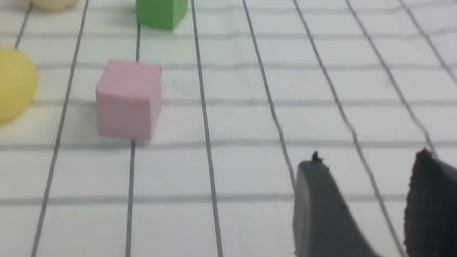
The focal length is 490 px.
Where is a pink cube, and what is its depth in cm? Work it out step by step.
Location: (128, 87)
Edge pixels: (123, 137), (133, 62)
Apparent span = √((133 - 123)² + (137 - 62)²) = 76 px
Real span ≈ 4.9 cm
Depth = focal length · real span / apparent span = 490 · 4.9 / 76 = 31.6 cm
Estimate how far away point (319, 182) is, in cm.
9.9
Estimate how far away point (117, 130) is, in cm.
31.2
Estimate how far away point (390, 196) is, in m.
0.283
